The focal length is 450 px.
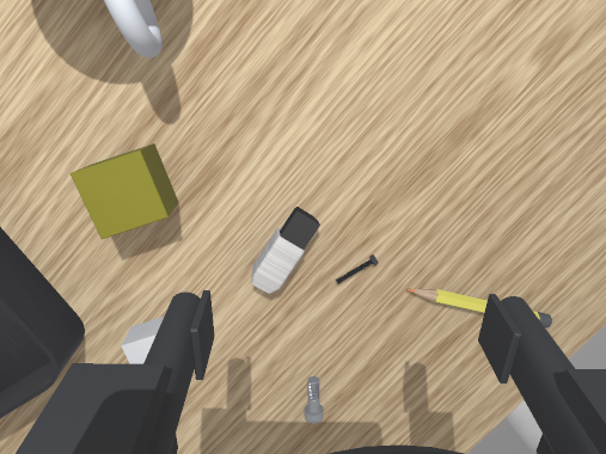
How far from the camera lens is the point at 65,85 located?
0.229m

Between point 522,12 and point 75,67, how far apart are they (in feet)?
0.779

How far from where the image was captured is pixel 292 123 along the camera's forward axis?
0.247 m

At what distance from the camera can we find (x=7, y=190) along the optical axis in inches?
9.43

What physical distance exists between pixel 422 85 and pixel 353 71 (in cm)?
4.0

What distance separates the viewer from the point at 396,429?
31.2cm

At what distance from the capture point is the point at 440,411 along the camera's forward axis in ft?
1.024

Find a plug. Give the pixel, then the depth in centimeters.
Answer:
(283, 251), 24.7 centimeters

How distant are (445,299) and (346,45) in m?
0.160

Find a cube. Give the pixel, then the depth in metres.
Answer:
(126, 191), 0.213 metres

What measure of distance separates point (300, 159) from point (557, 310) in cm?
20.1

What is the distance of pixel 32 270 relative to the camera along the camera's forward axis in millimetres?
248

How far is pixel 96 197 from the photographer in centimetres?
21.3

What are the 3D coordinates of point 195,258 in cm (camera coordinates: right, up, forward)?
(-6.2, -1.8, 26.2)

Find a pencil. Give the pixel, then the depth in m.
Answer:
(466,302), 0.281 m

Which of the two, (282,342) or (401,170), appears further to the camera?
(282,342)

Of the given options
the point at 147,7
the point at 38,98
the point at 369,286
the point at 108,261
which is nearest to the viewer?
the point at 147,7

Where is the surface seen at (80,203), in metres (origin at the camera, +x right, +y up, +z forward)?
(-0.121, 0.013, 0.246)

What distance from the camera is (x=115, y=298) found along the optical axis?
26.3cm

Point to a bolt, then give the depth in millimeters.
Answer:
(357, 269), 270 millimeters

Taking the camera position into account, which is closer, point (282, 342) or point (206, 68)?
point (206, 68)
